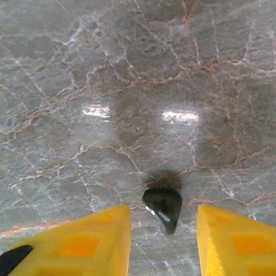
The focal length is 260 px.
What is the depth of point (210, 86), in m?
0.084
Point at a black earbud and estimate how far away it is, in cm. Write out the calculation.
Pixel: (162, 206)
Edge pixels: (153, 187), (177, 219)
Apparent size = sqrt((177 - 153)^2 + (219 - 187)^2) = 40 px
Physical size ≈ 1.6 cm
Depth = focal length * physical size / apparent size = 260 * 1.6 / 40 = 10.4 cm
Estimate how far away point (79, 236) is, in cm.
7.1
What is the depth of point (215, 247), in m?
0.064
